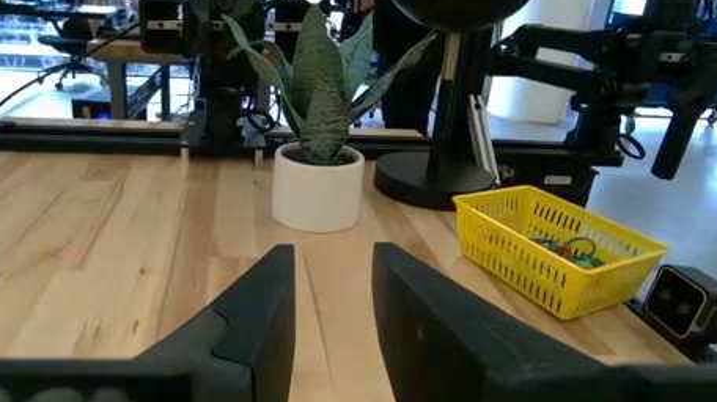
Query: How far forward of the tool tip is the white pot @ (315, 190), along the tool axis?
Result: 40.4 centimetres along the approach axis.
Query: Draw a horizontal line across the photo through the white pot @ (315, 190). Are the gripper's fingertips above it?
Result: No.
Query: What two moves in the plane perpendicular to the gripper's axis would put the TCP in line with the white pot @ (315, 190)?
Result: It's 1.2 centimetres right and 14.0 centimetres down in the gripper's frame.
